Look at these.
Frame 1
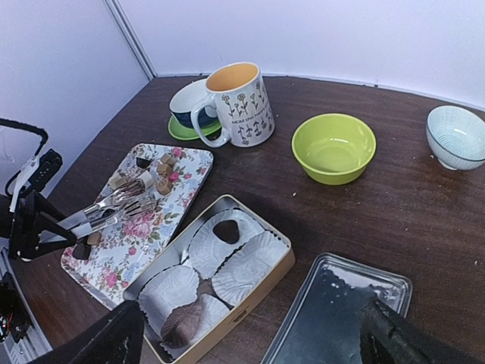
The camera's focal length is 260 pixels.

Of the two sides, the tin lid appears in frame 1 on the right.
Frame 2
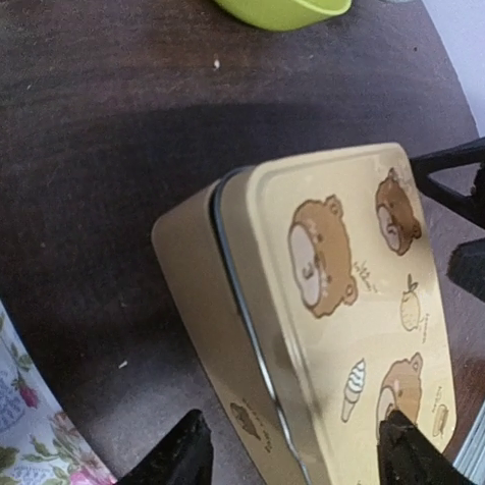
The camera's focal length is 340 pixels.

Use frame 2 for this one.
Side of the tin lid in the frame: right.
